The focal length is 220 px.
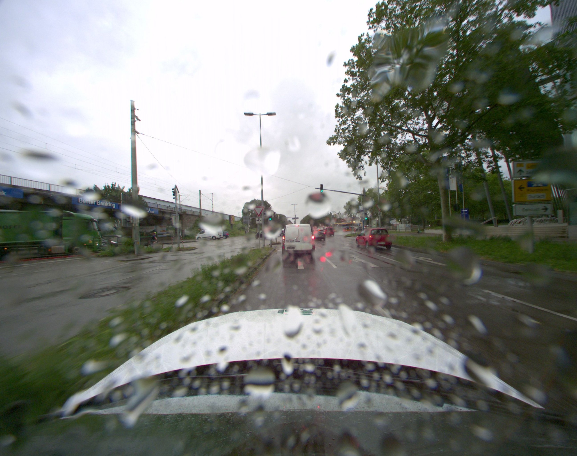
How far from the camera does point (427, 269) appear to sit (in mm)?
7632

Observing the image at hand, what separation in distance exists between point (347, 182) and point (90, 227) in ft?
80.6

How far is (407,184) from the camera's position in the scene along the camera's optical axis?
48579mm

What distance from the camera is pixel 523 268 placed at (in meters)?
7.19

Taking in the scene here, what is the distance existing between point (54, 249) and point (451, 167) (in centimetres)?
3259

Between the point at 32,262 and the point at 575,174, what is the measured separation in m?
33.0

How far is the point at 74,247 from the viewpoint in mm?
18975

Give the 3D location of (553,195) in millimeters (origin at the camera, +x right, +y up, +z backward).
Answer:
(10480, 1230, -8668)

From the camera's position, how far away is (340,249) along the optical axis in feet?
47.7

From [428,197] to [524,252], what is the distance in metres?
36.8

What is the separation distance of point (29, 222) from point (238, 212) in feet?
58.5

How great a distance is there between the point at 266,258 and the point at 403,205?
137 ft

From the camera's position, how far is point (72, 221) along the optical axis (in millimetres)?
18906

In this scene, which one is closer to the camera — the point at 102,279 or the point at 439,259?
the point at 102,279

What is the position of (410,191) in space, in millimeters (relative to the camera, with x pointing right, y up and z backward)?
(23100, 6744, -42321)

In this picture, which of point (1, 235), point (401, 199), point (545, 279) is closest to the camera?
point (545, 279)

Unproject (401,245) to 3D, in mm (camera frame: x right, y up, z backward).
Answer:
(7792, -1337, -15425)

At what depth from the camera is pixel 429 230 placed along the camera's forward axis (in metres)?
30.3

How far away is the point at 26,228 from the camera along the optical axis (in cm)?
1729

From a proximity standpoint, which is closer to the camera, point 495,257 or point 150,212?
point 495,257

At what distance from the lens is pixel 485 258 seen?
8.79m

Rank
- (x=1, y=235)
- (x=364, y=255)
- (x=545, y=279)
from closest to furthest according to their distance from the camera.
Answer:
1. (x=545, y=279)
2. (x=364, y=255)
3. (x=1, y=235)

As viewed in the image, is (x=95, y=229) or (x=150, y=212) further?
(x=150, y=212)
